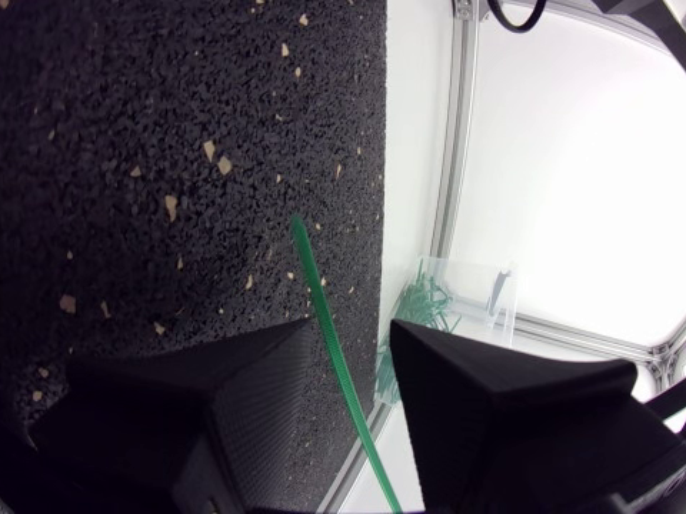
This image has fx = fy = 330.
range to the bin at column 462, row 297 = 475 millimeters
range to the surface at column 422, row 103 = 330 millimeters
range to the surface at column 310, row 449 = 260 millimeters
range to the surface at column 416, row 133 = 337 millimeters
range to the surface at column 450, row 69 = 444 millimeters
